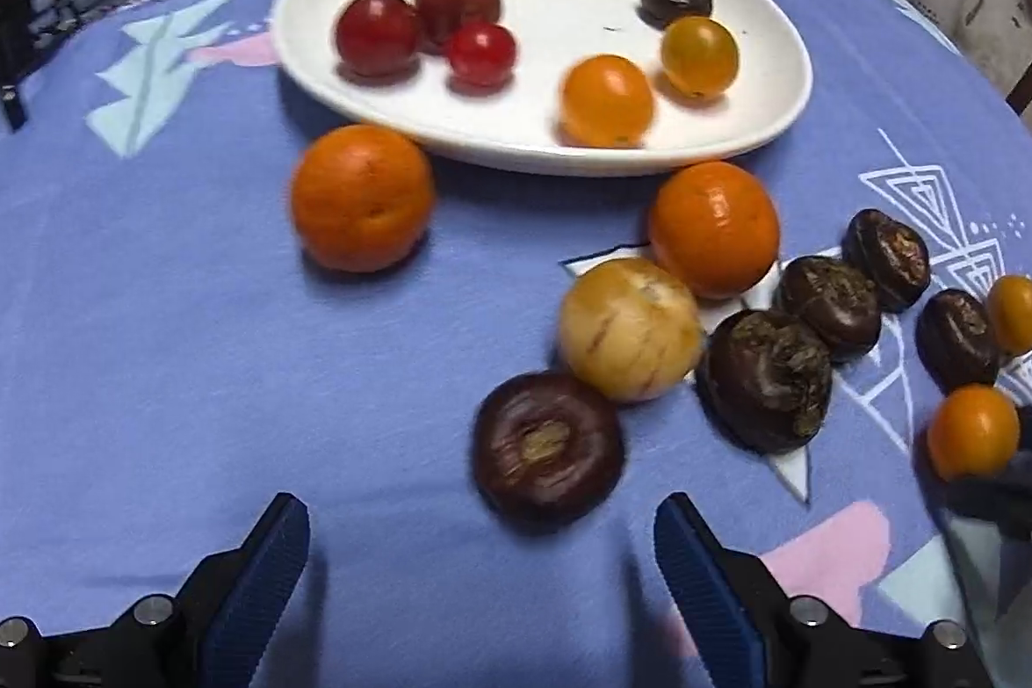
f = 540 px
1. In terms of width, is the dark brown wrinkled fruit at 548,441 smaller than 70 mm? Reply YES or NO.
YES
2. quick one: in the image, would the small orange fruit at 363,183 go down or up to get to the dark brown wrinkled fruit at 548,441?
down
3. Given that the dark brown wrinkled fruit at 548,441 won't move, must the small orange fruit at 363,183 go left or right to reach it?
right
